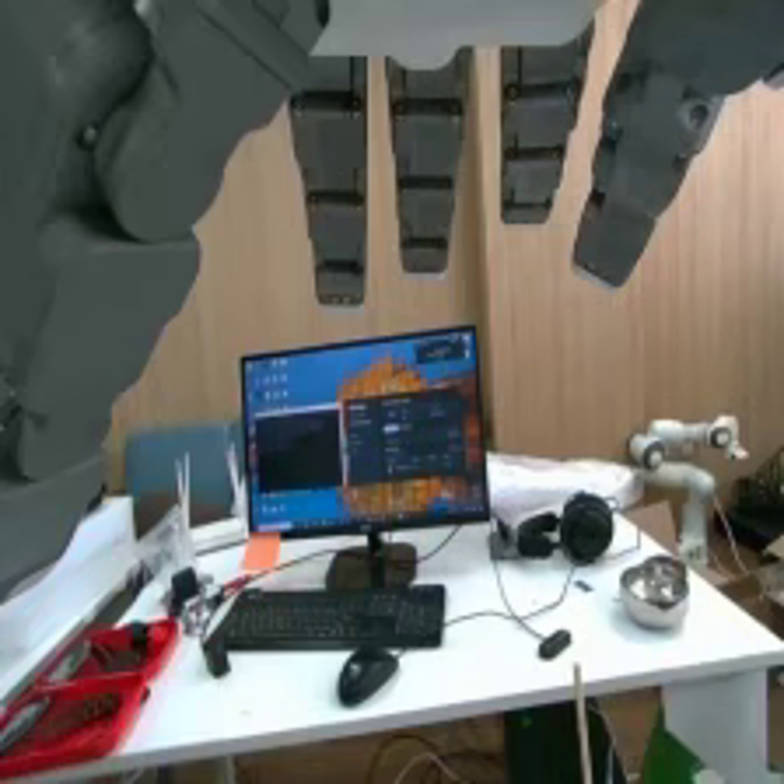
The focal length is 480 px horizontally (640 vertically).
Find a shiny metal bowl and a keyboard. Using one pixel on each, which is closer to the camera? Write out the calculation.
Shiny metal bowl: pixel (656, 593), depth ~ 81.1 cm
Keyboard: pixel (376, 617), depth ~ 90.5 cm
Comparison: 81.1 < 90.5
Answer: shiny metal bowl
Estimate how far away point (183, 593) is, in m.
1.047
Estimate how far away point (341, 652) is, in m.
0.847
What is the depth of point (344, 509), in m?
1.080
